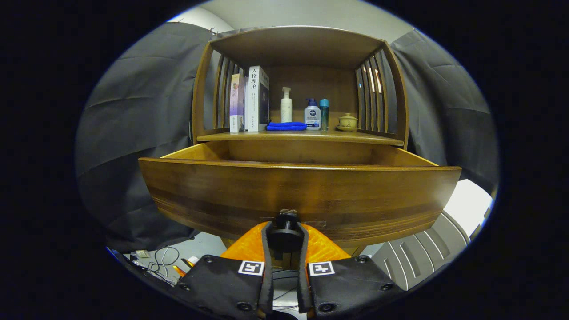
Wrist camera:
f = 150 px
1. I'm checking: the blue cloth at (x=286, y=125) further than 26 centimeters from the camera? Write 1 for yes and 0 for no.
1
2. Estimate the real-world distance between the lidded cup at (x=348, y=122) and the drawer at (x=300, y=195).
47.6 centimeters
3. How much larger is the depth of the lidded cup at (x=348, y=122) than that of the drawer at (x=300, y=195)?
35.7 centimeters
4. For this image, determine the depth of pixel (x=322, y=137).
30.2 centimeters
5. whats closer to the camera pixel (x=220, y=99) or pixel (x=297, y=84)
pixel (x=220, y=99)
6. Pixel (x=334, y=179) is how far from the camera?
13.9 centimeters
